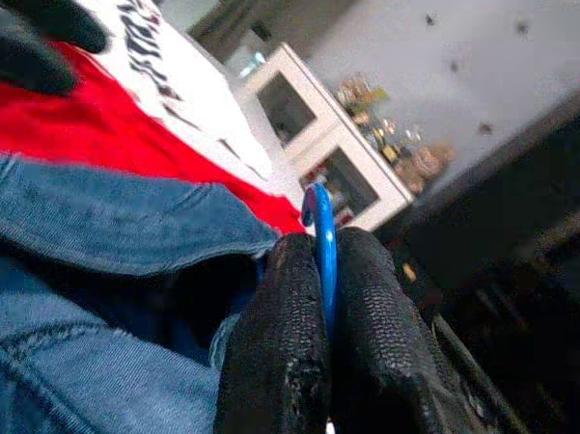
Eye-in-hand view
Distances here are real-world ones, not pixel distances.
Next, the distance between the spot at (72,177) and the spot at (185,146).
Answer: approximately 37.9 cm
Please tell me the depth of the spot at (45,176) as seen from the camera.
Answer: approximately 17.6 cm
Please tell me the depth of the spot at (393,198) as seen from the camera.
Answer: approximately 128.3 cm
